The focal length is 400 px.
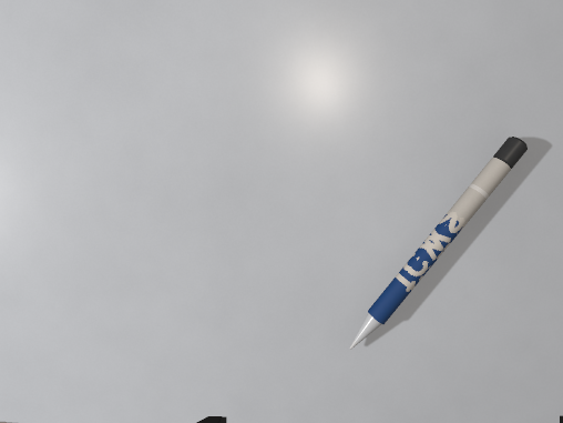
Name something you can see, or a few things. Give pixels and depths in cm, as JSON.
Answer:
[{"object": "pen", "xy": [442, 235], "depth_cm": 17.6}]

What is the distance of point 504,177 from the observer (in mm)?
174

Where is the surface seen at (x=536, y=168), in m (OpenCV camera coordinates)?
(0.117, -0.020, 0.179)

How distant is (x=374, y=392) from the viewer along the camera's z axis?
0.636 ft

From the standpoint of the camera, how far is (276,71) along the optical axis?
0.186 m

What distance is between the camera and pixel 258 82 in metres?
0.187

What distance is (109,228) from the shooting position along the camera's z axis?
0.649 ft

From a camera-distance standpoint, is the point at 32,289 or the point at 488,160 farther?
the point at 32,289

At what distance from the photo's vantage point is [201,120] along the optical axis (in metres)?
0.190

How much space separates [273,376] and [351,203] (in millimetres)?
93

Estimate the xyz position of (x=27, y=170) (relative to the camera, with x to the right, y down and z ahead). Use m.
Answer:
(-0.119, -0.019, 0.199)

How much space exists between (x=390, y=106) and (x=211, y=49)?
0.279 ft

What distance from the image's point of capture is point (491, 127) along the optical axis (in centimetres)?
17.9

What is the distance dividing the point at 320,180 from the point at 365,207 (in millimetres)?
24

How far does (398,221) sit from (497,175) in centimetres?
4.7

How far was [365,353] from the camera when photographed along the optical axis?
193 millimetres
